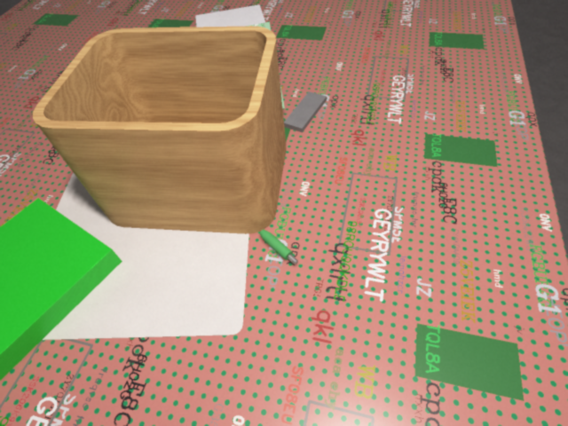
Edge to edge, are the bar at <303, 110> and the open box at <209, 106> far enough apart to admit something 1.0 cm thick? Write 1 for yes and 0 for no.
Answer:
1
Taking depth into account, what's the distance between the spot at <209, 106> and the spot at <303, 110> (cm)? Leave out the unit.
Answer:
12.4
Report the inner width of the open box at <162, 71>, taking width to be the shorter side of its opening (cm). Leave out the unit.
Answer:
13.9
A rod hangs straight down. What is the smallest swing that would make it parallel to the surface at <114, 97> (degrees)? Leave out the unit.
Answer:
0
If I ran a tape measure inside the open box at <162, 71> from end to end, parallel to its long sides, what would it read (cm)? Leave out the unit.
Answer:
17.5
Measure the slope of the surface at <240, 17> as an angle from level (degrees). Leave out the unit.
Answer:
0
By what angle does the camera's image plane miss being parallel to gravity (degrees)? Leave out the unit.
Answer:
53
